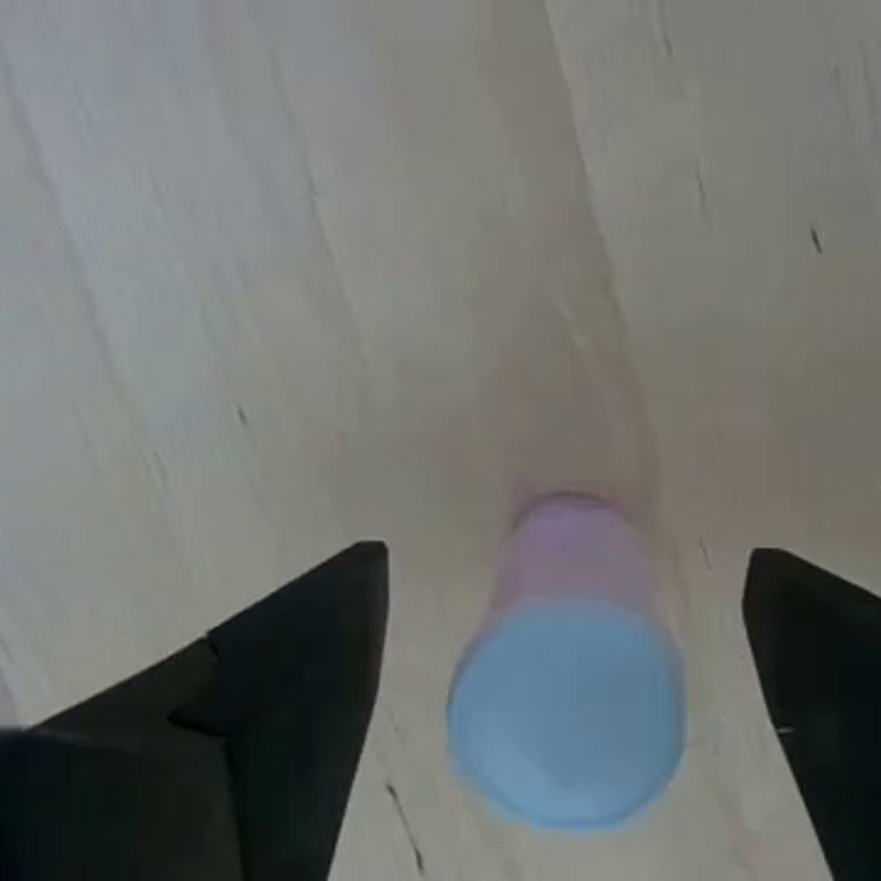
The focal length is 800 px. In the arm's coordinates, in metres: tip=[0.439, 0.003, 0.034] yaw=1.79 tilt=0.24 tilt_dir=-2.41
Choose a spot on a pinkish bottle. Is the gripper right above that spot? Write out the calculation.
Pinkish bottle: pixel (564, 674)
Spot straight below the gripper: (572, 586)
Error right in the picture ≈ 0.000 m
Error up in the picture ≈ -0.002 m
Picture right, in the arm's axes = (cos(yaw), sin(yaw)) = (cos(1.79), sin(1.79)) = (-0.217, 0.976)
Picture up, in the arm's axes = (-sin(yaw), cos(yaw)) = (-0.976, -0.217)
Move = error right × picture right + error up × picture up = 0.000 × (-0.217, 0.976) + (-0.002) × (-0.976, -0.217) = (0.002, 0.000) m
New position = tip + move = (0.439, 0.003) + (0.002, 0.000) = (0.441, 0.003) m
Length of the move = √(0.002² + 0.000²) = 0.002 m
Lined up (within 0.02 m)? 0.002 < 0.02, so yes
